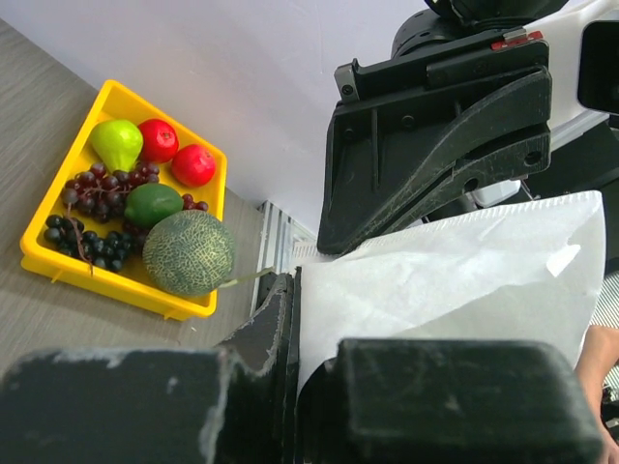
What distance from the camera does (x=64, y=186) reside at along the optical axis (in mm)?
507

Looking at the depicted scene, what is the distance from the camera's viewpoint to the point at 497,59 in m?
0.166

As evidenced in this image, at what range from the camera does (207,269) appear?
0.479 m

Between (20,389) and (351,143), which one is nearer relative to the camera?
(20,389)

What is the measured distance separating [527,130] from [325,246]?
0.366ft

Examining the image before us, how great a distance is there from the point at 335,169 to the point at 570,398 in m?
0.159

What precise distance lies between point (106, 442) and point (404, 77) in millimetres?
196

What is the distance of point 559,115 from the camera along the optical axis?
192 mm

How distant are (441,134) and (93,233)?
465mm

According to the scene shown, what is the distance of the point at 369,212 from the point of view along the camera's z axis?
161 millimetres

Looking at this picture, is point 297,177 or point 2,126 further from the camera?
point 297,177

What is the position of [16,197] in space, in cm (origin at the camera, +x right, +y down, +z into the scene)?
(-37.3, -4.6, 47.7)

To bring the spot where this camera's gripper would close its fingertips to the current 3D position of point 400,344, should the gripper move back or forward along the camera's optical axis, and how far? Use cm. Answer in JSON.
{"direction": "back", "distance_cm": 11.5}

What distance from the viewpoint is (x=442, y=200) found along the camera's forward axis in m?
0.179

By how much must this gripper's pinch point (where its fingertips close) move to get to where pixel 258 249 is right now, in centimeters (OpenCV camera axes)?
(-10.5, 1.5, 64.8)

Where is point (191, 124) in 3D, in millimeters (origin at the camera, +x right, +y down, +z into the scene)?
(-244, -226, 780)

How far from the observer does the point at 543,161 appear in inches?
7.21

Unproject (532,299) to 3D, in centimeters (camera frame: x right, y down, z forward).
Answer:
(7.4, 2.2, 12.5)

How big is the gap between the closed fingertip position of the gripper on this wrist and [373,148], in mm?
74

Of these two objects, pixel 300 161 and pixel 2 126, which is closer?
pixel 2 126

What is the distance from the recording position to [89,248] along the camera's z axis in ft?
1.516

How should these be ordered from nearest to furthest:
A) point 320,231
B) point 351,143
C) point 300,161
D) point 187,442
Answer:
point 187,442 → point 320,231 → point 351,143 → point 300,161

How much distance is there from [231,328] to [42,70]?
1.723ft

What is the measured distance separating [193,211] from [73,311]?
18.9cm

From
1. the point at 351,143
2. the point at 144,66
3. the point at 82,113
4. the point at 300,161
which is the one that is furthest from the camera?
the point at 300,161

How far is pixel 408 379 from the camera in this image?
0.032 metres

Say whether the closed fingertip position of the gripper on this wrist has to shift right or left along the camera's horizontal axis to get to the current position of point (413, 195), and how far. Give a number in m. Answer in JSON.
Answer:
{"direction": "right", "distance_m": 0.049}
